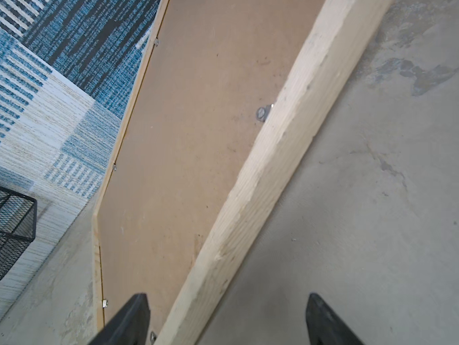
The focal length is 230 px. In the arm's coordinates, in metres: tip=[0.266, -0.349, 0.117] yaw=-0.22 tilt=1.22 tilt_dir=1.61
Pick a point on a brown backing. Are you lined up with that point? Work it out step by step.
Brown backing: at (234, 31)
Where the gripper would land if lowered straight down: (309, 333)
Error right in the image ≈ 0.029 m, after correcting for the viewing angle (in raw pixels, the point is left of the landing spot)
Error up in the image ≈ 0.174 m
Image right, in the arm's axes = (cos(yaw), sin(yaw)) = (cos(-0.22), sin(-0.22)) = (0.976, -0.218)
Image up, in the arm's axes = (-sin(yaw), cos(yaw)) = (0.218, 0.976)
Move = error right * image right + error up * image up = 0.029 * (0.976, -0.218) + 0.174 * (0.218, 0.976) = (0.066, 0.164) m
New position = tip + move = (0.266, -0.349) + (0.066, 0.164) = (0.332, -0.185) m
Length of the move = sqrt(0.066^2 + 0.164^2) = 0.177 m
Lined up (within 0.02 m)? 0.177 >= 0.02, so no
